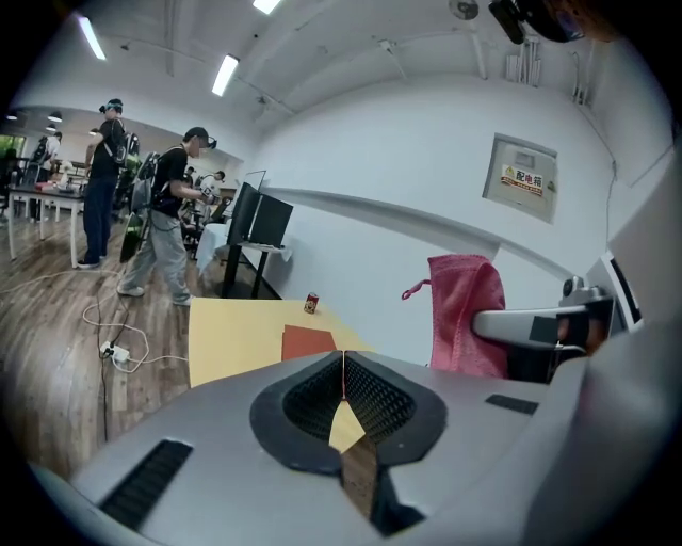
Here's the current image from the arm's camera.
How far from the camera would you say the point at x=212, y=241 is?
1.30 m.

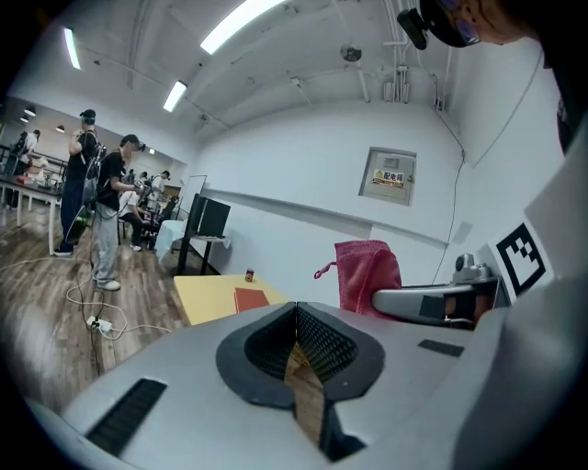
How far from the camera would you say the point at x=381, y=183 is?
1.14 m.

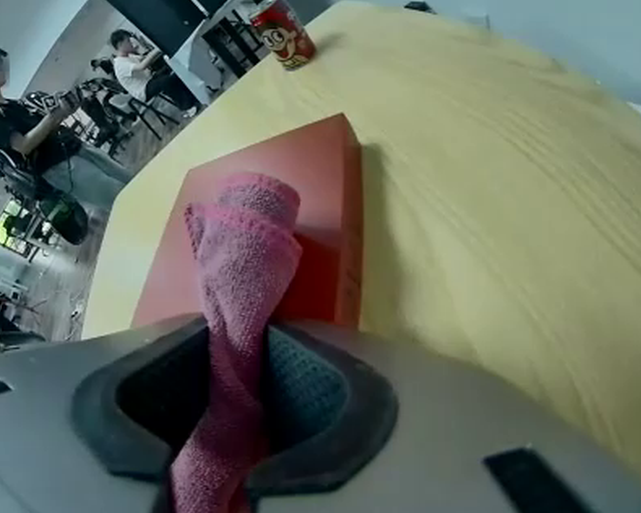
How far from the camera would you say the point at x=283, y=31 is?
0.20 m.

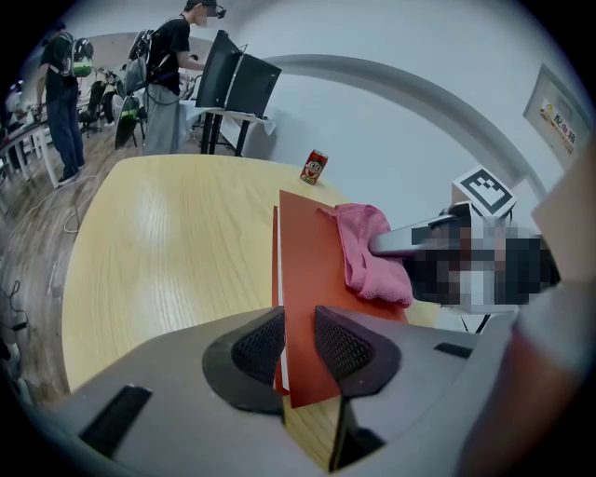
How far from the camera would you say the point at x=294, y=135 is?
1.21 m.

